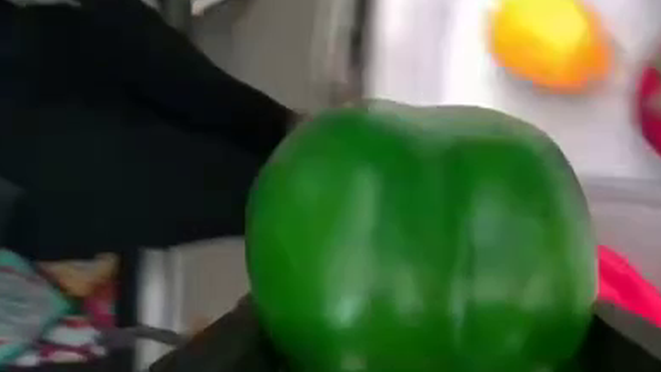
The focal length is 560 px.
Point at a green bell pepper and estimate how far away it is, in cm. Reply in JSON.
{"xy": [423, 247], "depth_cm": 8.3}
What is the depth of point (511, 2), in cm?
31.6
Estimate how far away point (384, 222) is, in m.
0.08
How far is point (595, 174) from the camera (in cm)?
33.7
